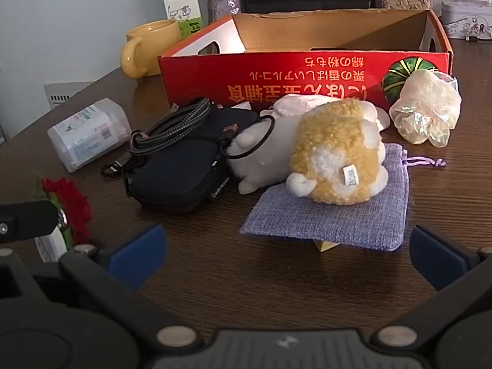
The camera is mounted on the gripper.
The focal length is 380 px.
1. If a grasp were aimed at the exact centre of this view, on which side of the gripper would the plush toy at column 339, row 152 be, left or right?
right
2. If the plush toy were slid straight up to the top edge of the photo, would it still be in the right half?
yes
